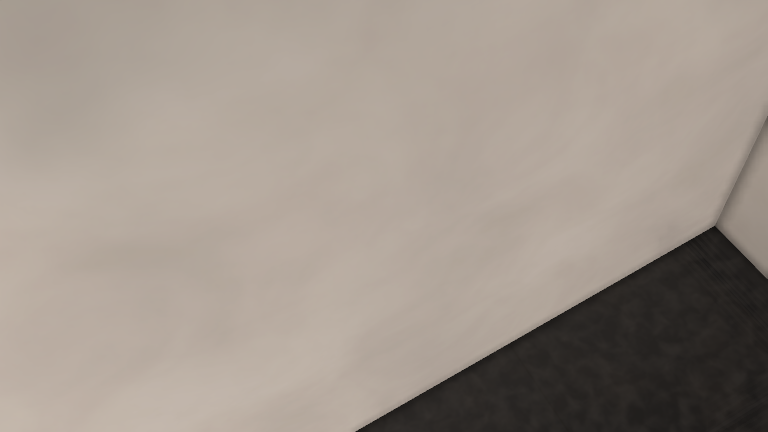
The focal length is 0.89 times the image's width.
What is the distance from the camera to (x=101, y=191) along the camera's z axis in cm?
81.0

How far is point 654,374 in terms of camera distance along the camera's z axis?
180.5cm

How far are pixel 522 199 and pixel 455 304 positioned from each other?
33.5cm

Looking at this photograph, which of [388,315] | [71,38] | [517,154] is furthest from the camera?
[388,315]

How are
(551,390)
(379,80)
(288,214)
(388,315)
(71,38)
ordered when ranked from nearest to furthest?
(71,38)
(379,80)
(288,214)
(388,315)
(551,390)

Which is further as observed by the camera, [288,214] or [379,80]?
[288,214]

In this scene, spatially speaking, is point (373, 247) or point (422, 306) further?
point (422, 306)

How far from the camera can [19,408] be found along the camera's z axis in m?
1.054

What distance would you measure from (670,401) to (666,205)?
507mm

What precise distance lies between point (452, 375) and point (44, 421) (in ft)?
3.528

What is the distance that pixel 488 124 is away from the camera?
1082 millimetres

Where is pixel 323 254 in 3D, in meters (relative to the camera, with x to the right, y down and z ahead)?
(-0.100, 0.064, 1.135)

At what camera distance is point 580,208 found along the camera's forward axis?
1.476 meters

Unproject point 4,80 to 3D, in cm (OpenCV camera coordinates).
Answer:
(-36.0, -12.9, 65.2)

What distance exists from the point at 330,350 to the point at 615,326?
0.885 meters

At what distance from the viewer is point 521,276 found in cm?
160.0

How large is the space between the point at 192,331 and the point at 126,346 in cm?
10.4

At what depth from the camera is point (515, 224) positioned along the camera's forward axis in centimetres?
138.6

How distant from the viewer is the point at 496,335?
5.959ft

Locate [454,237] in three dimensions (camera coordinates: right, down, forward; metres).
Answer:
(0.134, 0.041, 1.305)

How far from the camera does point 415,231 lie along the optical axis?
48.04 inches

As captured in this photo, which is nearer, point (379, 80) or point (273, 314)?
point (379, 80)

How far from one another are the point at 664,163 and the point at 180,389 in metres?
1.106
